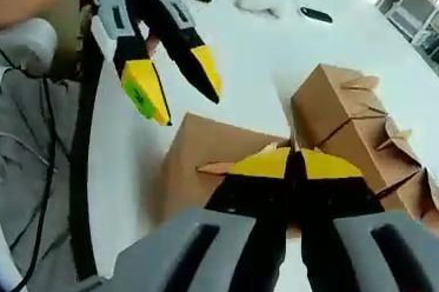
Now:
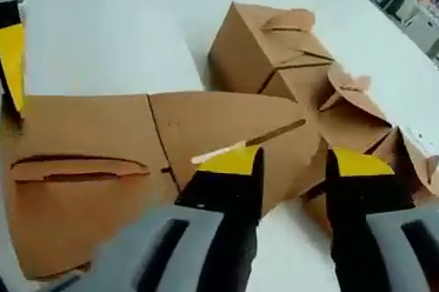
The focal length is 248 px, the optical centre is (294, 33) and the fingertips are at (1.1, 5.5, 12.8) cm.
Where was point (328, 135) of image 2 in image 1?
[380, 167]
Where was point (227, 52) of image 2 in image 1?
[309, 100]
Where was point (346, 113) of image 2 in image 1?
[393, 154]
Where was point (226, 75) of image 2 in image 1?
[306, 118]
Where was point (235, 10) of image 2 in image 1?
[321, 69]
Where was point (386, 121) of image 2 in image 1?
[419, 163]
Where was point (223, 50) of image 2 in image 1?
[305, 97]
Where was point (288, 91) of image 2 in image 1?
[358, 135]
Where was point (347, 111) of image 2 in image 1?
[394, 152]
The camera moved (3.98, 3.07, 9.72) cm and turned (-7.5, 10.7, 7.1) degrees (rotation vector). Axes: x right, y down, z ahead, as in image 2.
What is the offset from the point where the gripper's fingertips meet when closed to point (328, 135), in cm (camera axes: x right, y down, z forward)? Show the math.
Same point in image 1: (380, 167)
Lens distortion: too large to triangulate
Estimated depth ≈ 17.2 cm
Right of the camera ≈ 2.6 cm
Down from the camera ≈ 7.7 cm
From the fingertips = (right, down, depth) - fingertips = (2.6, 7.7, 17.2) - (1.1, 5.5, 12.8) = (1.5, 2.2, 4.4) cm
If I closed now, would that point be between the fingertips? no
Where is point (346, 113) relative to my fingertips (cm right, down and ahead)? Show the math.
Same point in image 1: (393, 154)
Lens distortion: too large to triangulate
Estimated depth ≈ 20.1 cm
Right of the camera ≈ 4.4 cm
Down from the camera ≈ 6.9 cm
From the fingertips = (right, down, depth) - fingertips = (4.4, 6.9, 20.1) - (1.1, 5.5, 12.8) = (3.3, 1.4, 7.3) cm
If I closed now, would that point be between the fingertips? no
